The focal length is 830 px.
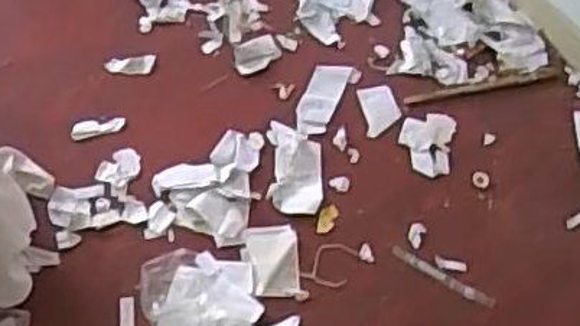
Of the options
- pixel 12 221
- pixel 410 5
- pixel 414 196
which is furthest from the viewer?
pixel 410 5

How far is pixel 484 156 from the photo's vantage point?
1.872 metres

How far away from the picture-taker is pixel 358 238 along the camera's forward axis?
1.740 metres

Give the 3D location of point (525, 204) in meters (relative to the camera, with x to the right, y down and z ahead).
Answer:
(0.505, 0.089, 1.843)

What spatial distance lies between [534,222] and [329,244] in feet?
1.484

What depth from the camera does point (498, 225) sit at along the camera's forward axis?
1.819 m

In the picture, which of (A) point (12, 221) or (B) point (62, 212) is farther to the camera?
(B) point (62, 212)

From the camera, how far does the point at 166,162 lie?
5.769 ft

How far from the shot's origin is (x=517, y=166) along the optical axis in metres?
1.867

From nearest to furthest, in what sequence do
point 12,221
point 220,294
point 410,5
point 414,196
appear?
1. point 12,221
2. point 220,294
3. point 414,196
4. point 410,5

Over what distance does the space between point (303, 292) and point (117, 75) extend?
0.655 m

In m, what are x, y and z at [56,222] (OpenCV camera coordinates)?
(-0.476, 0.122, 1.664)

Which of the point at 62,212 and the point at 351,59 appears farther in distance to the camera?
the point at 351,59

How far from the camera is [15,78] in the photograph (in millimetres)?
1846

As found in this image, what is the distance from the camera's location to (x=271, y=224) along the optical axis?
5.661 ft

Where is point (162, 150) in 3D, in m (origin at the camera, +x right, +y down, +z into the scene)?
(-0.273, -0.026, 1.766)

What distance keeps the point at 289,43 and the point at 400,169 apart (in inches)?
15.85

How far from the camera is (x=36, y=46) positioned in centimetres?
190.0

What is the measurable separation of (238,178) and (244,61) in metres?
0.301

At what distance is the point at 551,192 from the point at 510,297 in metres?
0.265

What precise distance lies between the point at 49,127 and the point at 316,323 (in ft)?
2.330

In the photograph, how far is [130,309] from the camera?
158.6 centimetres

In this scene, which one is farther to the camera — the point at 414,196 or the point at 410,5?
the point at 410,5
